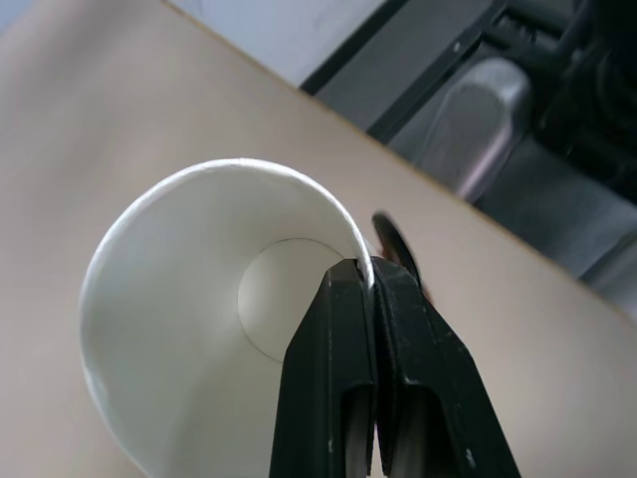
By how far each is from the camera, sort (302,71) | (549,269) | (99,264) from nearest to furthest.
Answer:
(99,264), (549,269), (302,71)

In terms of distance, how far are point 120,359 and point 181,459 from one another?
2.7cm

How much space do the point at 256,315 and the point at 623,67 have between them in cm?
32.0

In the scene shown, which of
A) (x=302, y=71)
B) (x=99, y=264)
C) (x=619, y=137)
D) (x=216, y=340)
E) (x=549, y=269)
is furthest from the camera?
(x=302, y=71)

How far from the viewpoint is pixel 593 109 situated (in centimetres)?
31.9

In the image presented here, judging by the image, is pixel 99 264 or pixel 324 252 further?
pixel 324 252

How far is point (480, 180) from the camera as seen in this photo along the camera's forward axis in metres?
0.396

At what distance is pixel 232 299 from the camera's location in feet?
0.494

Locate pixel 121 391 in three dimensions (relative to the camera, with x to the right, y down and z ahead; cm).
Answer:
(-4.5, 3.4, 8.9)

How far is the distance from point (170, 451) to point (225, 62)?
32.2 centimetres

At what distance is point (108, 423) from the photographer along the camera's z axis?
0.083 m

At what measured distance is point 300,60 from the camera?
91.0 cm

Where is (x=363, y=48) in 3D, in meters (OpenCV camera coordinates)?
(0.112, -0.494, 0.986)

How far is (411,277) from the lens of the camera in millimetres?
77

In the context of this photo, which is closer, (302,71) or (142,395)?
(142,395)

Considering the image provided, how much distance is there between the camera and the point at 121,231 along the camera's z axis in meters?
0.087

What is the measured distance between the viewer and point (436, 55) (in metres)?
0.929

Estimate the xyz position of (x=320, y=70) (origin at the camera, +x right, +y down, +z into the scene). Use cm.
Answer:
(0.4, -42.8, 96.6)

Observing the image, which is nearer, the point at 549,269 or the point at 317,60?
the point at 549,269

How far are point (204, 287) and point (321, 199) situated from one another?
0.069 meters

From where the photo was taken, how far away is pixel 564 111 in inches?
12.90

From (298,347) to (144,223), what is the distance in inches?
1.95

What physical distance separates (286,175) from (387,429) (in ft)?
0.167
